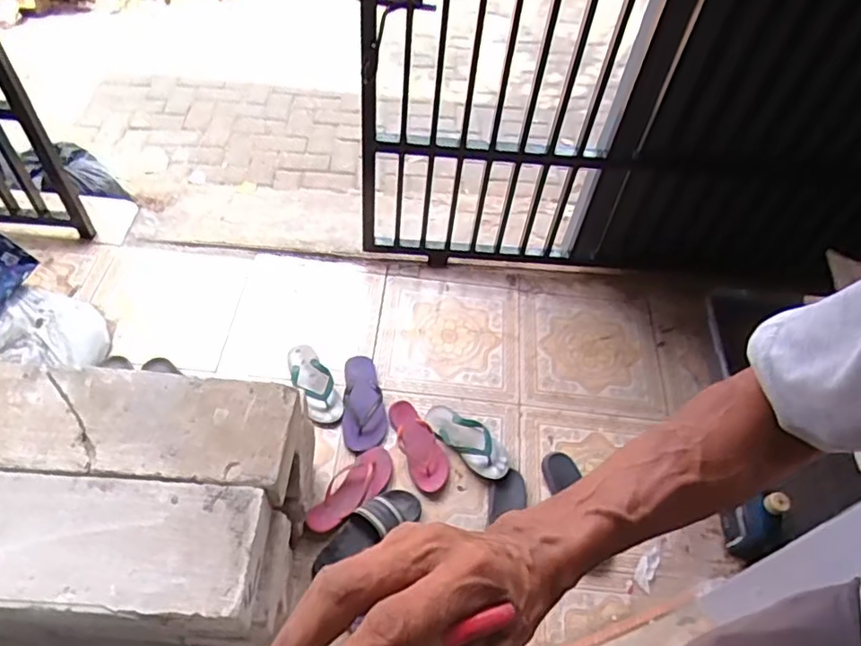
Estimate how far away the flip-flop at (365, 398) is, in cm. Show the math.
Edges: (361, 355), (361, 453)
Physical span ≈ 24.4 cm
Span in pixels = 453 − 355 = 98 px
Focal length ≈ 610 px
Depth = focal length × physical span ÷ span in pixels = 610 × 24.4 ÷ 98 = 151.9 cm
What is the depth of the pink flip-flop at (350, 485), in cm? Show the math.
Edges: (305, 525), (390, 456)
Physical span ≈ 24.9 cm
Span in pixels = √((390 − 305)² + (525 − 456)²) = 109 px
Depth = focal length × physical span ÷ span in pixels = 610 × 24.9 ÷ 109 = 139.3 cm
